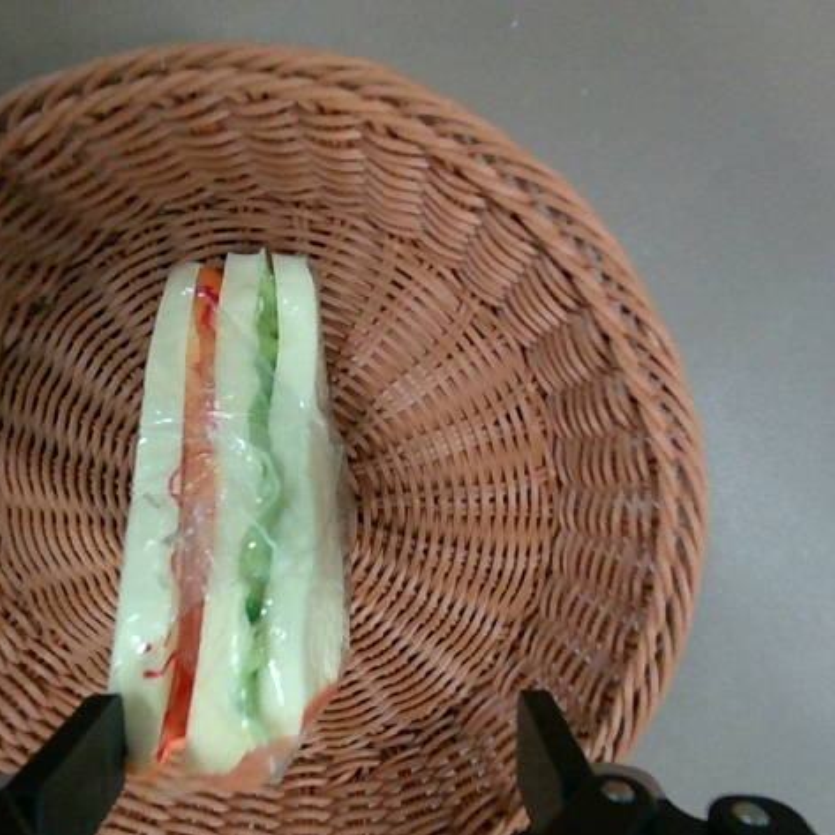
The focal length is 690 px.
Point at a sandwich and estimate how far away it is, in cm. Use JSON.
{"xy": [225, 530], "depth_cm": 17.2}
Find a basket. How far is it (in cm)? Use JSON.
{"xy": [537, 440], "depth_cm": 25.0}
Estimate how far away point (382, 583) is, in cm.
26.0
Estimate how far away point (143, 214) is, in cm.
23.7
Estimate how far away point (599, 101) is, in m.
0.241
